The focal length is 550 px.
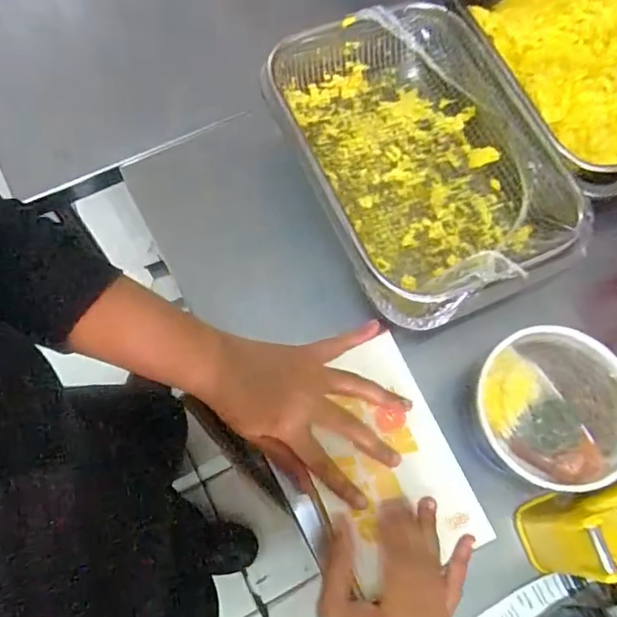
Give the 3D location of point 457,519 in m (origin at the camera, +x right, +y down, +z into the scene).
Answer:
(0.113, 0.160, 0.413)

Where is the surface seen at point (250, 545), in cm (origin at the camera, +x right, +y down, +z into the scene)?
(-13.7, 55.6, 126.3)

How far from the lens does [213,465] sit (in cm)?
129.2

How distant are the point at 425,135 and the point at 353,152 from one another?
8.0 centimetres

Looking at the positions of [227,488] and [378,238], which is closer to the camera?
[378,238]

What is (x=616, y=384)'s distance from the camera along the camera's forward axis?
44.3cm

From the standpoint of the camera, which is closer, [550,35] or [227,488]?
[550,35]

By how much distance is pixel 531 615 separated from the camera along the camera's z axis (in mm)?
451

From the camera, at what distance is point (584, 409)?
436mm

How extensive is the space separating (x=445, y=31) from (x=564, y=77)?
0.416 feet

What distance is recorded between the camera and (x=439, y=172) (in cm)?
56.8

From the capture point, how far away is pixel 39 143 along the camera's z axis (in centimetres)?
62.1

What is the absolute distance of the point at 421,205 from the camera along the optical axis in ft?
1.81

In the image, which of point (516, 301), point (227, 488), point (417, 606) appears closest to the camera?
point (417, 606)

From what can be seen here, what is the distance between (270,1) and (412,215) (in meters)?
0.45

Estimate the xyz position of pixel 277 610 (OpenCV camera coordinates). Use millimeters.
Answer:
(-68, 673, 1198)

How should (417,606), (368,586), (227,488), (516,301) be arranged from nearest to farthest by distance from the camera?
(417,606), (368,586), (516,301), (227,488)

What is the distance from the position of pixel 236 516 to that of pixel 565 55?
1.12 m

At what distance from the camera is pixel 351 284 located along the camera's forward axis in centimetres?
69.1

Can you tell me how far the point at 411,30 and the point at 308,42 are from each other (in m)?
0.12

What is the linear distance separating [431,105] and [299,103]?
0.14 metres

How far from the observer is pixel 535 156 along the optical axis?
1.695ft

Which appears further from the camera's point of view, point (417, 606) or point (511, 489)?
point (511, 489)
